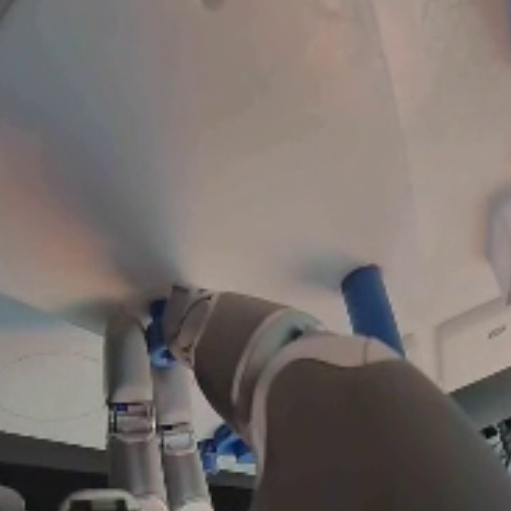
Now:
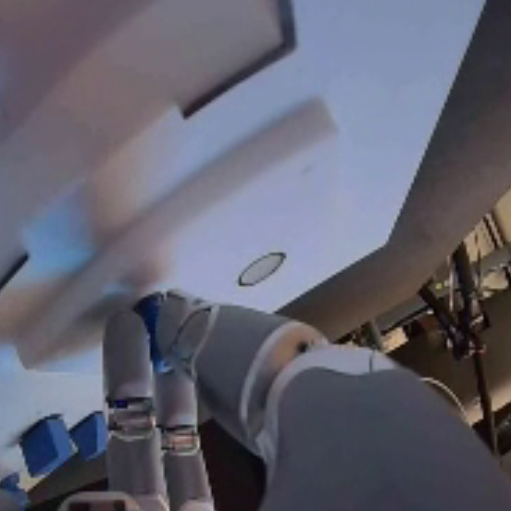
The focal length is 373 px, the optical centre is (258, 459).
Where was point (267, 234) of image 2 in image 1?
out of view
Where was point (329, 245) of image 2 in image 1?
out of view
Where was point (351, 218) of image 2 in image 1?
out of view
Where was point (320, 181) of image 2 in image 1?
out of view
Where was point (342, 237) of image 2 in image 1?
out of view
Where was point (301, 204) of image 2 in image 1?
out of view
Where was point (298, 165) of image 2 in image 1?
out of view
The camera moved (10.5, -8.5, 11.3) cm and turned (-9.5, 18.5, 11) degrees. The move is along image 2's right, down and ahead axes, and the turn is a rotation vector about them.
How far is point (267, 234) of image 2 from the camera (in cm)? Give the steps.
In image 1: out of view, so can't triangulate
Estimated depth ≈ 12.5 cm
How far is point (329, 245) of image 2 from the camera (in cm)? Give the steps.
In image 1: out of view, so can't triangulate
Estimated depth ≈ 17.4 cm
